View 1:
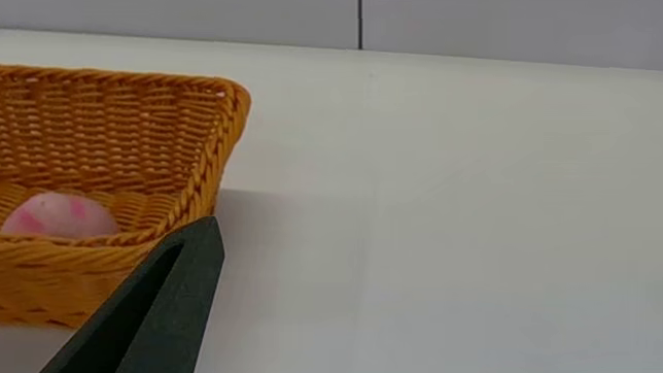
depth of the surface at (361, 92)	61.2 cm
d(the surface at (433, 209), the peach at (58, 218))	23.1 cm
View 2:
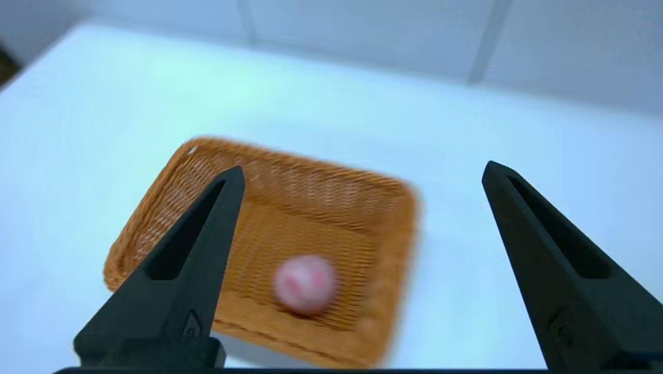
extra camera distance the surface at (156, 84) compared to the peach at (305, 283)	25.5 cm
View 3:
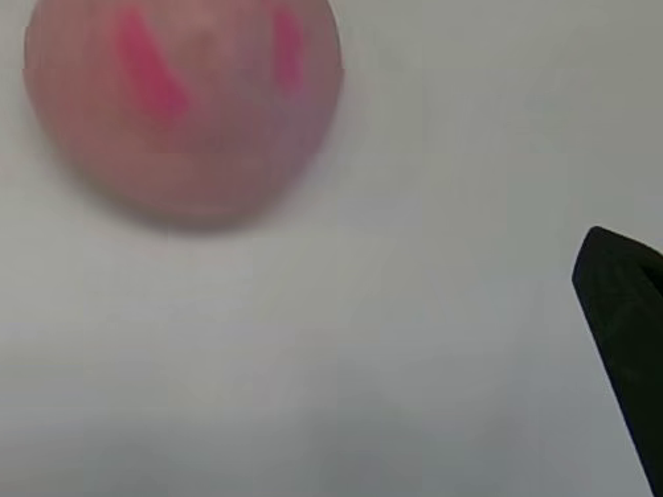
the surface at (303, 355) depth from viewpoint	20.0 cm
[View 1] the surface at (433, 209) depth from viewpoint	45.6 cm
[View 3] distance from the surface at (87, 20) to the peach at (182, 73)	2.4 cm
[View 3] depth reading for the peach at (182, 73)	15.7 cm
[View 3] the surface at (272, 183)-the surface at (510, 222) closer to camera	The surface at (272, 183)
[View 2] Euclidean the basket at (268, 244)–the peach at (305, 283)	9.3 cm
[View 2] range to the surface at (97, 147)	51.3 cm
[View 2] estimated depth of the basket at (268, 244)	40.5 cm
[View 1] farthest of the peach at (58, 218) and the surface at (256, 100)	The surface at (256, 100)
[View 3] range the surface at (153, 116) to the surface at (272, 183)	3.5 cm
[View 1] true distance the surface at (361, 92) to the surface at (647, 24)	28.6 cm
